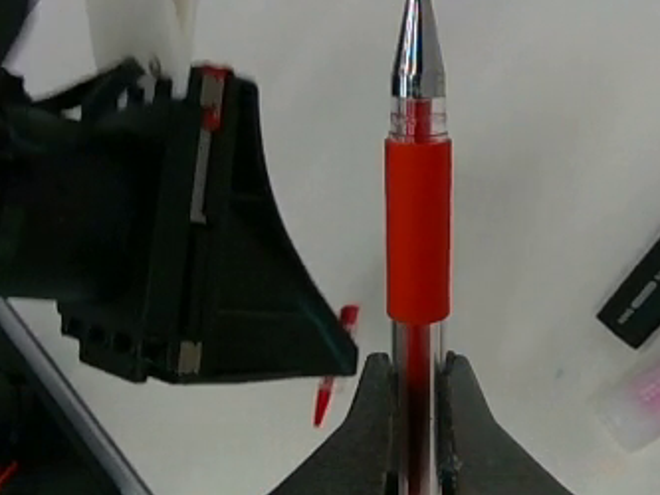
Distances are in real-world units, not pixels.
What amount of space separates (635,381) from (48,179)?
0.240m

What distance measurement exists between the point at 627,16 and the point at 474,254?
146 millimetres

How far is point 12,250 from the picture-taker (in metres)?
0.218

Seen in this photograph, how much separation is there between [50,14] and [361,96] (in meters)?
0.292

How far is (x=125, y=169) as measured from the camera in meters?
0.237

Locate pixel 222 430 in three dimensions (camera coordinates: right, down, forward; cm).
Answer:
(-5.5, 9.6, 41.6)

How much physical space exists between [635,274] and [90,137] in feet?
0.748

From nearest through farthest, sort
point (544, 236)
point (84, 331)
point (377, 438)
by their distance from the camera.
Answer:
point (377, 438), point (84, 331), point (544, 236)

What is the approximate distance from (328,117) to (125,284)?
23.6 cm

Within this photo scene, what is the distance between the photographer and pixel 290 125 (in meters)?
0.465

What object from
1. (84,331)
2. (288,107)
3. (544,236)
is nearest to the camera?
(84,331)

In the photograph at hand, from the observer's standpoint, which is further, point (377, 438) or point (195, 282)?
point (195, 282)

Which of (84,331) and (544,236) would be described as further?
(544,236)

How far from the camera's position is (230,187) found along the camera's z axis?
0.847 feet

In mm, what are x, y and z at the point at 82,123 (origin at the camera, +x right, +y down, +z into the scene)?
(-71, -36, 237)

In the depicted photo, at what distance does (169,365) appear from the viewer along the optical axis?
23.6 centimetres

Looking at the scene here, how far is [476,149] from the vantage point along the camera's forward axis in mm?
400

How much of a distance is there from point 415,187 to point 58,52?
0.536 meters

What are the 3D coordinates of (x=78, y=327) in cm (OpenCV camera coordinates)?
(-8.3, 2.7, 27.1)

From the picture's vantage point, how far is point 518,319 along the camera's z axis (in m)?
0.358

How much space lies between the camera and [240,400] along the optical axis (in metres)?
0.417

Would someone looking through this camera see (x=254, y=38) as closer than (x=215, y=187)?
No

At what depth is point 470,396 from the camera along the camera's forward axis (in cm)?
11.8
